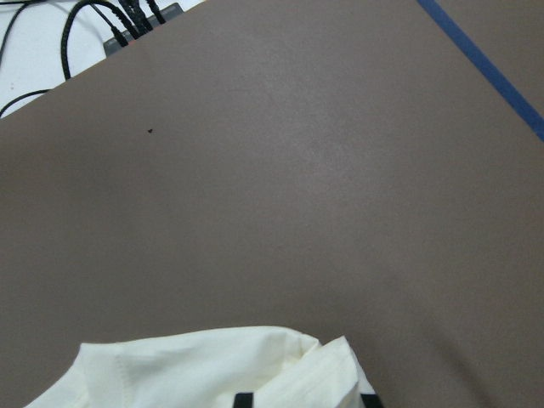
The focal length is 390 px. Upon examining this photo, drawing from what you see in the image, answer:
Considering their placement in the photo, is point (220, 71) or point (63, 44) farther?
point (63, 44)

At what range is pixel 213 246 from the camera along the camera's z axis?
249mm

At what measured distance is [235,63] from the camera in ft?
0.94

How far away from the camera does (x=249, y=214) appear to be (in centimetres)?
25.1

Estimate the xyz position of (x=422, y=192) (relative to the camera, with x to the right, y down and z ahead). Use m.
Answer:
(0.091, -0.006, 0.239)

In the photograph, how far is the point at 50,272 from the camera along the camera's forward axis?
0.855 ft

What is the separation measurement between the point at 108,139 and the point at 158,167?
0.05 meters

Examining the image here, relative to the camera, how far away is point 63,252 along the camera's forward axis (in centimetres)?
26.3

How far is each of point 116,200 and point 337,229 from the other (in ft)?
0.49

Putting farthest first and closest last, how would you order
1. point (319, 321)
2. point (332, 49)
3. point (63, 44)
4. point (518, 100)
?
point (63, 44) > point (332, 49) > point (518, 100) > point (319, 321)

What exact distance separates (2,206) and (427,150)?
0.970 ft

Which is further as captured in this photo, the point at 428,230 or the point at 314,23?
the point at 314,23

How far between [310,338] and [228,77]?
7.33 inches

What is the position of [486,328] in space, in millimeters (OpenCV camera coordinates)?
(115, 68, 212)

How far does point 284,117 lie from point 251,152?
33 mm

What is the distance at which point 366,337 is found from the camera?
0.22m

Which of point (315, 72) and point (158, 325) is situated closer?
point (158, 325)

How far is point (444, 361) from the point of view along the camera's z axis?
8.29 inches

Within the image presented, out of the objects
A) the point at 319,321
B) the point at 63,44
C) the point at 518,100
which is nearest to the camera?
the point at 319,321

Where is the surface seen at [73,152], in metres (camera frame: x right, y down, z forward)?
(-0.145, -0.036, 0.285)

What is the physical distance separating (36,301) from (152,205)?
0.319 feet

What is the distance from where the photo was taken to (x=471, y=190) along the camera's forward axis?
0.771 ft

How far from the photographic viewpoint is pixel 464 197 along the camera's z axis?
23.4 centimetres
